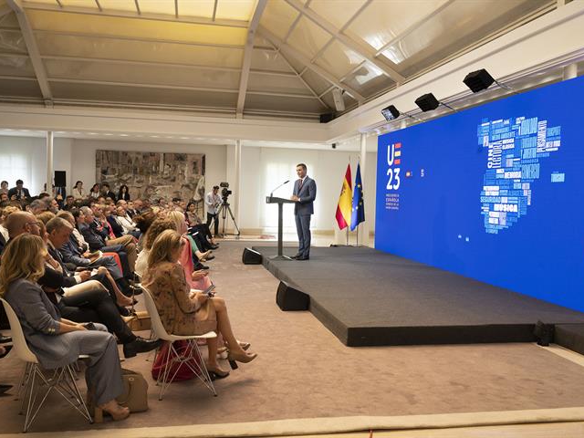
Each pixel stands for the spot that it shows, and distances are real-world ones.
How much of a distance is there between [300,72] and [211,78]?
2191mm

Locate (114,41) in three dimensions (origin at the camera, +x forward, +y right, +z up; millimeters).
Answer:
(12198, -3922, 3923)

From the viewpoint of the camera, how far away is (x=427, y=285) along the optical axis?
703 centimetres

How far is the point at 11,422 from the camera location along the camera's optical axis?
3059mm

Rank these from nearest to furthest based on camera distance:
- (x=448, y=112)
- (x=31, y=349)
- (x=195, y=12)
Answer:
(x=31, y=349), (x=448, y=112), (x=195, y=12)

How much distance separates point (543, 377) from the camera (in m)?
3.97

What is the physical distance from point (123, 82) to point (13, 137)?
18.0 feet

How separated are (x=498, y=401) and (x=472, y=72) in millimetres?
4619

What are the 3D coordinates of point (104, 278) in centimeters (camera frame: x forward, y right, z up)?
(485, -165, -53)

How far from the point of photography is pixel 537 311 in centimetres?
552

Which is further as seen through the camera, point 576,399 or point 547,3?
point 547,3

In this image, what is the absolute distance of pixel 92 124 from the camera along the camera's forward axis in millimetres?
14128

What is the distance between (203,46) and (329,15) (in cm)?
394

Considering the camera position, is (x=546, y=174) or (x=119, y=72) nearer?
(x=546, y=174)

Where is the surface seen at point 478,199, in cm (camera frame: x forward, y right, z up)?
(762, 259, 27)

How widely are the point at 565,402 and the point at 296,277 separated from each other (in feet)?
13.8

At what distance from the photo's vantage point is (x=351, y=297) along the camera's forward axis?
602cm

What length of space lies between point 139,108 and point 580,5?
11393mm

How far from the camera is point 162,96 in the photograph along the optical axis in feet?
46.2

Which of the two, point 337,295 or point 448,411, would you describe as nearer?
point 448,411

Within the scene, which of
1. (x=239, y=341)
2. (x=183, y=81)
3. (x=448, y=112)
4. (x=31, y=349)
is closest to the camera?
(x=31, y=349)

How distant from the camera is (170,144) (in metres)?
17.3

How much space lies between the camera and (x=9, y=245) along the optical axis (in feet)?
10.1
